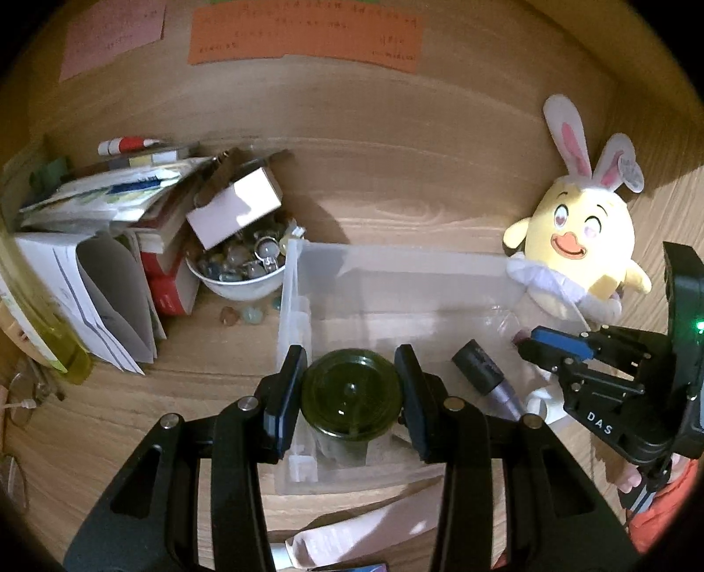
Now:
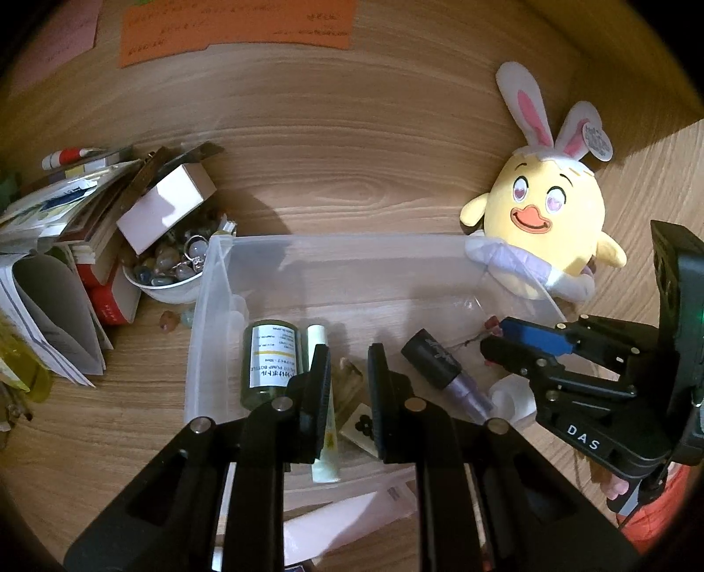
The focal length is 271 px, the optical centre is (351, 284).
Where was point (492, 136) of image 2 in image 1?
[536, 163]
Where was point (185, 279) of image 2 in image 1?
[257, 278]
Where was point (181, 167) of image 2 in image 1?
[261, 170]
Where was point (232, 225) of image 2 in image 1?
[302, 230]
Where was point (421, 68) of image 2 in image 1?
[478, 96]
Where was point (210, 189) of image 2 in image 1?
[280, 193]
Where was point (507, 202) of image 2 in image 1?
[549, 228]
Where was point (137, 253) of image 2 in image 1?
[206, 248]
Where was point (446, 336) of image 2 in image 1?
[490, 348]
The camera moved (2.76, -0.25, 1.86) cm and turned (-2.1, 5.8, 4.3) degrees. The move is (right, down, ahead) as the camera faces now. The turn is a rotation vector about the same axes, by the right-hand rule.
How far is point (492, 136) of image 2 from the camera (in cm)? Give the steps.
Same point in image 1: (536, 163)
Lens distortion: too large to triangulate
Depth by eye ≈ 26.4 cm
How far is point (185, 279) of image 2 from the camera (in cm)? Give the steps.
Same point in image 1: (257, 278)
Lens distortion: too large to triangulate
Depth by eye ≈ 17.1 cm
